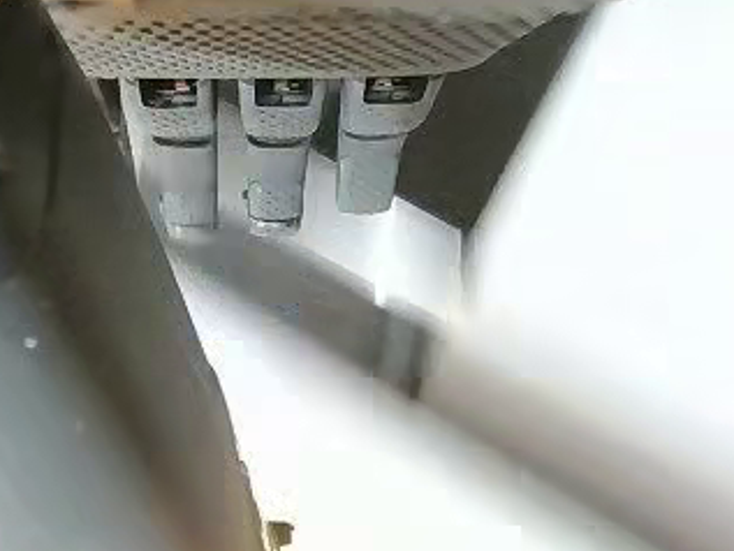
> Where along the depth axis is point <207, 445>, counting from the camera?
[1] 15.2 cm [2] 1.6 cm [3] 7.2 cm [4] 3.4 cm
[3] 7.2 cm
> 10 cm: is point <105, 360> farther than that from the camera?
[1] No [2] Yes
[1] No
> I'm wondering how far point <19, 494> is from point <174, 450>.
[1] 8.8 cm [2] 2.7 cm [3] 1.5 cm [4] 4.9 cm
[3] 1.5 cm
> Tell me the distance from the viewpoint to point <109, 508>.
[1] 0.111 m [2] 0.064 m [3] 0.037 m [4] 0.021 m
[2] 0.064 m
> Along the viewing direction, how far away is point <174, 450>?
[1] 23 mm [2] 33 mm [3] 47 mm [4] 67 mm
[4] 67 mm
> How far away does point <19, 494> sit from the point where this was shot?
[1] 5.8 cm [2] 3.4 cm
[1] 5.8 cm
